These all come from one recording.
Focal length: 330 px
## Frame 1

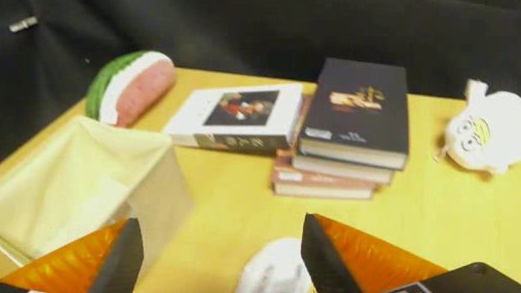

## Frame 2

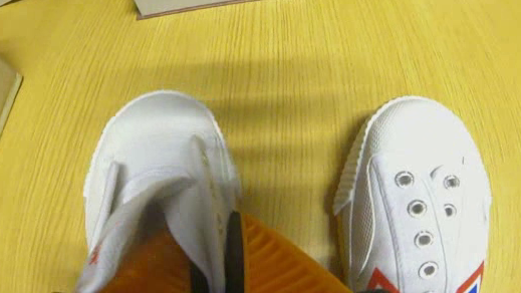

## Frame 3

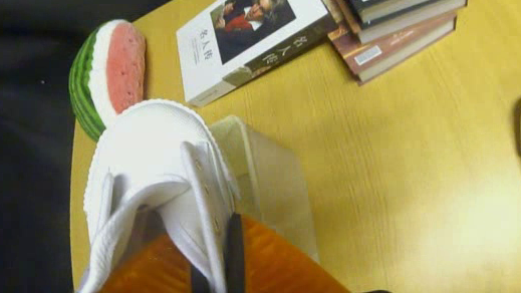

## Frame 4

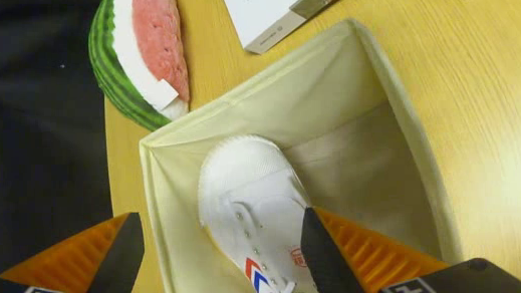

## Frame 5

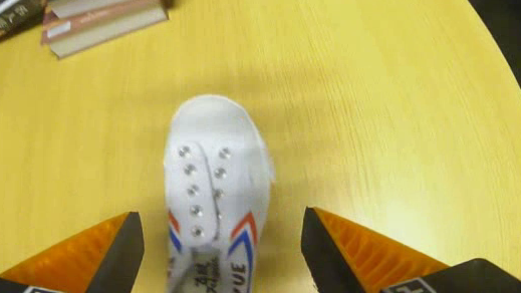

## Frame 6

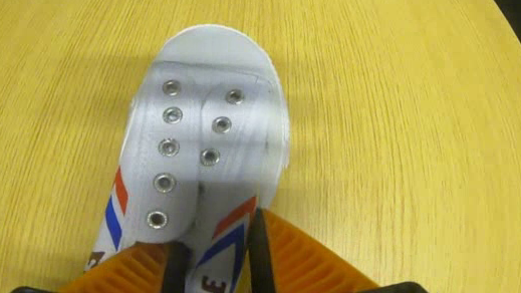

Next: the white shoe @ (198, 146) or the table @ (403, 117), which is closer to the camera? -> the white shoe
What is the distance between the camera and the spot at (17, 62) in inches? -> 8.0 inches
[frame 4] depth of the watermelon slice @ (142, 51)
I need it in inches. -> 14.1 inches
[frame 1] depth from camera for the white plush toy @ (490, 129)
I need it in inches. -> 18.2 inches
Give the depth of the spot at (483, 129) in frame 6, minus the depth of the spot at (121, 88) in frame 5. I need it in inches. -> -4.7 inches
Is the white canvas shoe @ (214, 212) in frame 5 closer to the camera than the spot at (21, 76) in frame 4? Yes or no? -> yes
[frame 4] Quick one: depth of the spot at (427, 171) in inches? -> 6.3 inches
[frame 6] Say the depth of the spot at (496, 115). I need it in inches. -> 8.4 inches
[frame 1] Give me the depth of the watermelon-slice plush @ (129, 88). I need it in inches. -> 25.2 inches
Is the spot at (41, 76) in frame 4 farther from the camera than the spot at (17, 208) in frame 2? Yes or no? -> yes
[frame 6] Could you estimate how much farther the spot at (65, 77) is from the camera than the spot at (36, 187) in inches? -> 1.2 inches
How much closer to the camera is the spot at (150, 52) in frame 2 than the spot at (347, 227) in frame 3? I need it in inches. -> 5.5 inches
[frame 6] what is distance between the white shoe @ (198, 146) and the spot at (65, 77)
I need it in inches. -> 5.6 inches
